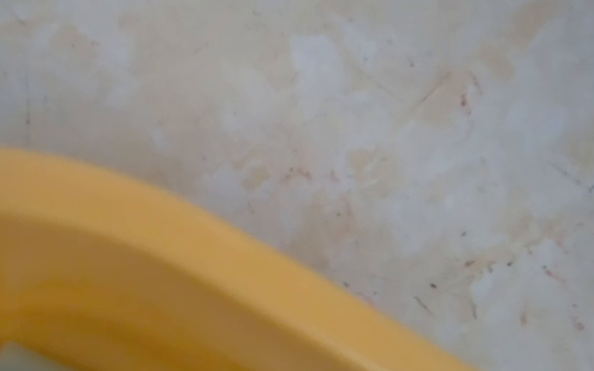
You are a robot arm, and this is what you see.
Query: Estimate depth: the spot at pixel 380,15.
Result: 10.9 cm
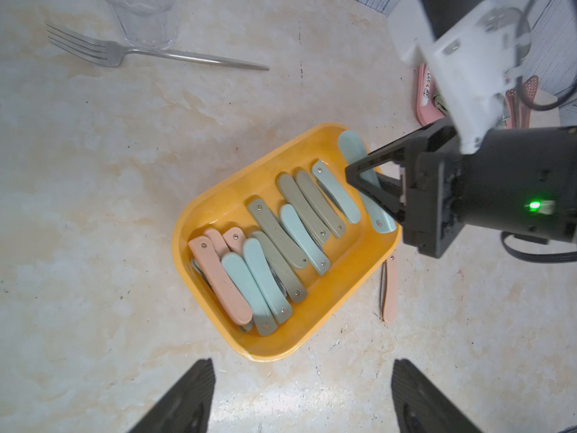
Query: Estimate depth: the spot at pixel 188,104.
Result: 29.4 cm
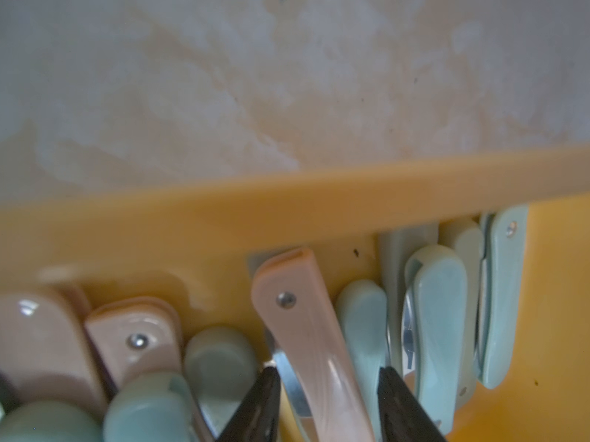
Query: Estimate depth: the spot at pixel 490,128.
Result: 9.3 cm
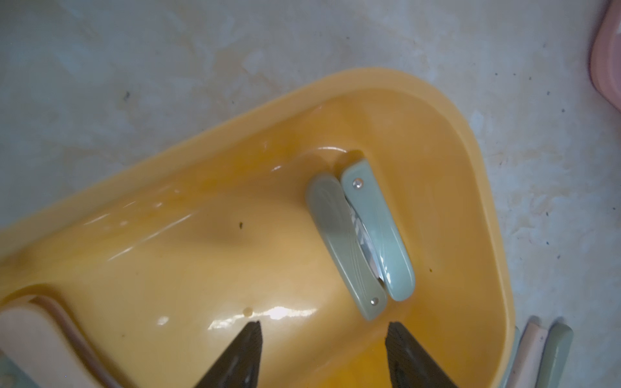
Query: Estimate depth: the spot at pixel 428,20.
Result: 13.7 cm
